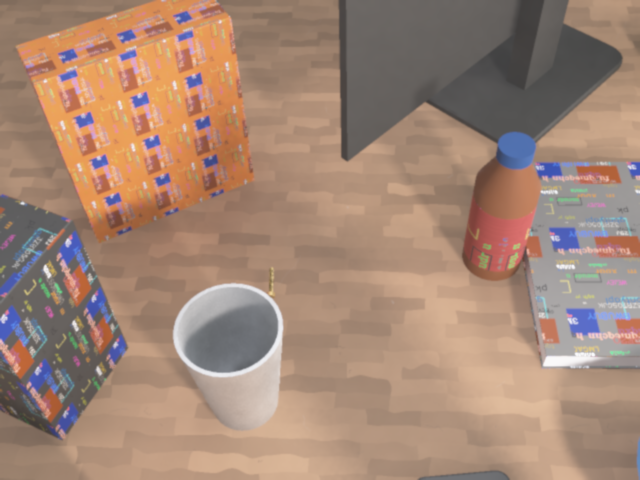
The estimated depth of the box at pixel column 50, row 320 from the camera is 56.1 centimetres.
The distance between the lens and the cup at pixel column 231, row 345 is 63.4 centimetres.
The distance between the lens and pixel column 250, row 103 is 88.4 centimetres.
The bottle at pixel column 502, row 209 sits 64.0 centimetres from the camera.
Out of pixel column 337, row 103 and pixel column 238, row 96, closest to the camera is pixel column 238, row 96.
